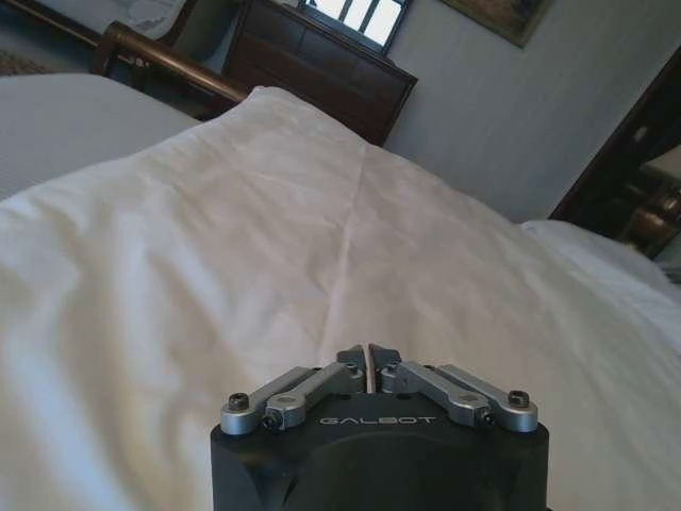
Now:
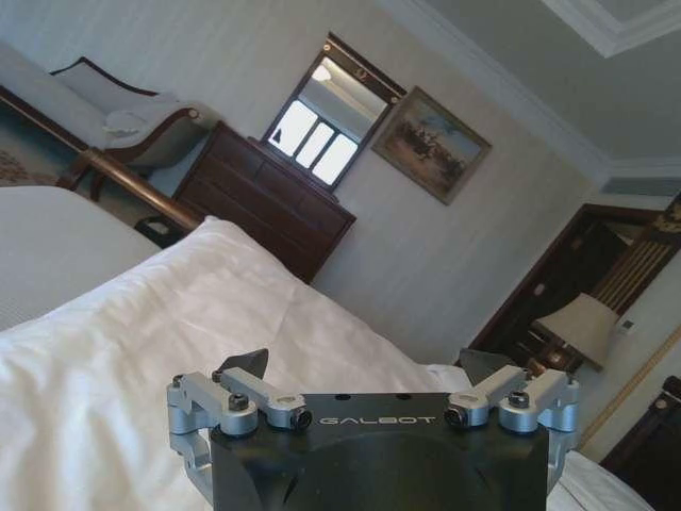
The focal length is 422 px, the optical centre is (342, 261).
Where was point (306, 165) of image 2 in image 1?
[356, 25]
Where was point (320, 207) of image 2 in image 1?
[375, 72]
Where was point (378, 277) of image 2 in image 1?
[447, 146]
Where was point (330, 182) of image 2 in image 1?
[382, 42]
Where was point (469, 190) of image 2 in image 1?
[550, 22]
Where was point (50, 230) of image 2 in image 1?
[91, 113]
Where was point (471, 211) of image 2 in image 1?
[553, 49]
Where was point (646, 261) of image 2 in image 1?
out of view
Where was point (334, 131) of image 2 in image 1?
out of view
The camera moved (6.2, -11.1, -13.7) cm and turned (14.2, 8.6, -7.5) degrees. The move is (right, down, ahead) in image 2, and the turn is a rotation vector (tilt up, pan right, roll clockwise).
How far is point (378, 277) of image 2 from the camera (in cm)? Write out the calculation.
In image 1: (447, 146)
Lens distortion: small
Corrected for the turn = (447, 146) rotated by (-14.2, -8.6, 7.5) degrees = (386, 264)
Shift in y = 264 - 277 = -13 px
Pixels from centre = 264 - 261 = 3 px
Depth = (focal length * move down - pixels from centre * move ahead) / shift = (422 * (-11.1) - 3 * (-13.7)) / (-13) = (-4684.2 - (-41.1)) / (-13) = -4643.1 / (-13) = 357.2 cm
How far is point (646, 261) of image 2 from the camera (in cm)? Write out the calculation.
In image 1: out of view, so can't triangulate
Estimated depth ≈ 259.2 cm
